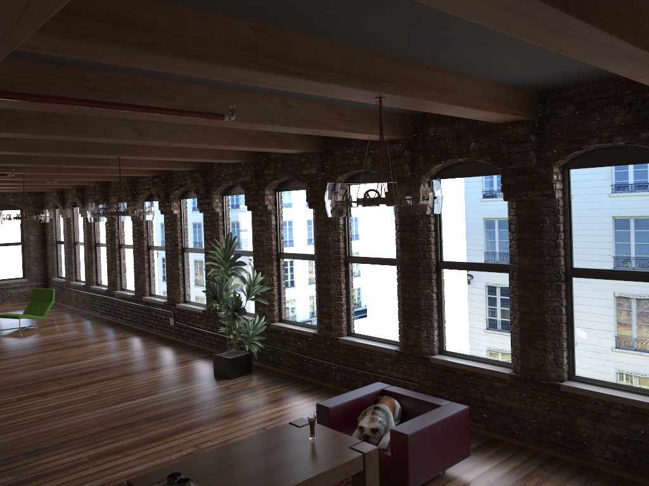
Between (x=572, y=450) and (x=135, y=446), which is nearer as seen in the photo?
(x=572, y=450)

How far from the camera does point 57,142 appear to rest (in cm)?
651

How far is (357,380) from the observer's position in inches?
280

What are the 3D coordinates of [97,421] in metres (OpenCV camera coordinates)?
(-2.63, 2.37, 6.50)

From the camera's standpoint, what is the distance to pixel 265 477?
12.6 ft

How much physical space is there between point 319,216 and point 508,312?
284cm

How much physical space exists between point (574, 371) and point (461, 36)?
11.4ft

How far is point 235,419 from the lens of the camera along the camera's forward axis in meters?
6.41

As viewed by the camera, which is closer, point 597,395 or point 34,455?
point 597,395

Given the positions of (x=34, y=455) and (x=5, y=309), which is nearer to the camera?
(x=34, y=455)

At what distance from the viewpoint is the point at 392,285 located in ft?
22.5

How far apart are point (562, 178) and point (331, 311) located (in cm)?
345

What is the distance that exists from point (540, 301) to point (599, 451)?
137cm

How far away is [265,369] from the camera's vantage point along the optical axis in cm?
844

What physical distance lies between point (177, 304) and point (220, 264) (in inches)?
127

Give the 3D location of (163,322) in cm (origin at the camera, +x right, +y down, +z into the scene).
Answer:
(-317, 207, 1102)

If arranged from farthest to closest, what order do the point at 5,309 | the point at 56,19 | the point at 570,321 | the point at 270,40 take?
1. the point at 5,309
2. the point at 570,321
3. the point at 270,40
4. the point at 56,19

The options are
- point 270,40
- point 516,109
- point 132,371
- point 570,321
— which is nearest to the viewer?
point 270,40

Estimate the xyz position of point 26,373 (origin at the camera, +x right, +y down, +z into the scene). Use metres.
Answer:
(-4.58, 2.41, 8.65)

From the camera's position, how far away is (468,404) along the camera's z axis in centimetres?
591

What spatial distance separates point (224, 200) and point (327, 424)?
5303 millimetres

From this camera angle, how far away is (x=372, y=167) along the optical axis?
6738 mm

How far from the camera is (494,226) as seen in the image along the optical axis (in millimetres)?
5837
